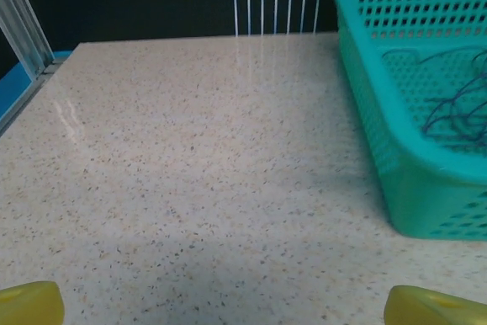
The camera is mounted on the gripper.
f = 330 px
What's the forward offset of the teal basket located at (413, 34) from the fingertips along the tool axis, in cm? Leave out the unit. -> 36.9
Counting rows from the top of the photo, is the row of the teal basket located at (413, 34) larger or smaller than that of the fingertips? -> smaller
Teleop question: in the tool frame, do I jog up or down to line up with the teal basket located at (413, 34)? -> up
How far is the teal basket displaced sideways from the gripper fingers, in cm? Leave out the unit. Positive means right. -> +23.0
